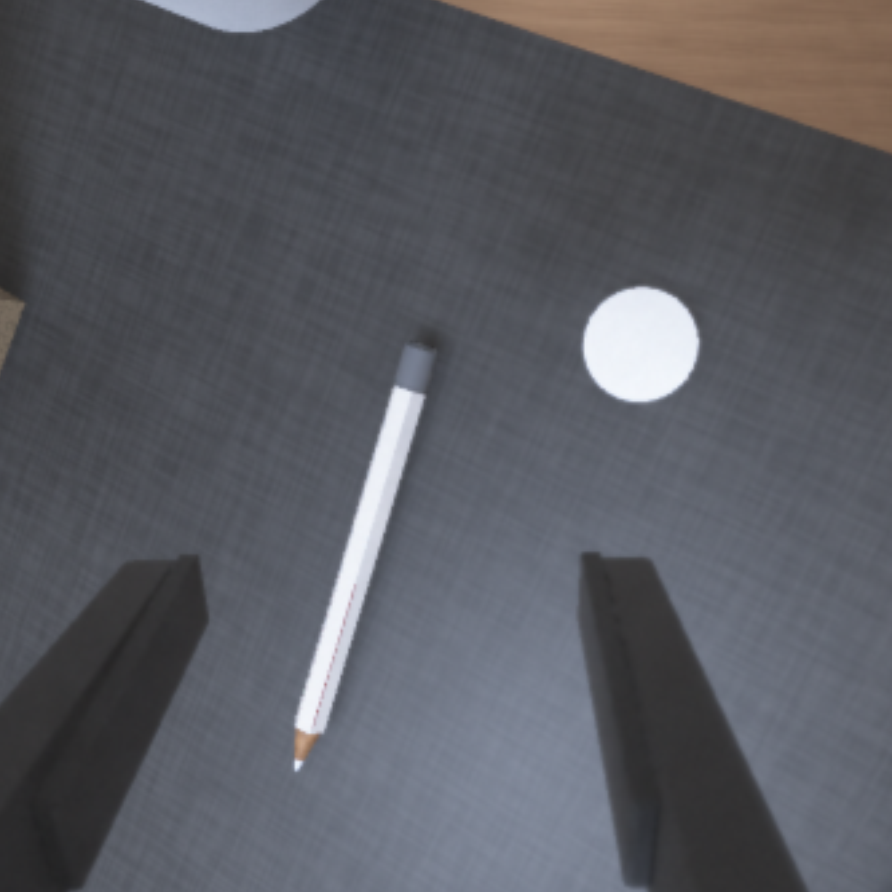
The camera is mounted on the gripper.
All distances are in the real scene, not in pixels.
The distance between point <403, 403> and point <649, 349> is 2.1 inches.
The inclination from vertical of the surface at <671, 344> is 90 deg.
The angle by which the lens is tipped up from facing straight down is 20 deg.
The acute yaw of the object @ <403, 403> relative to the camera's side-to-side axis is 72 deg.
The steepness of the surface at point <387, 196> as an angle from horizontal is 0 deg.
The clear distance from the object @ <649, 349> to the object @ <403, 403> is 1.2 inches.
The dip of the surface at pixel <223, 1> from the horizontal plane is 81 deg.
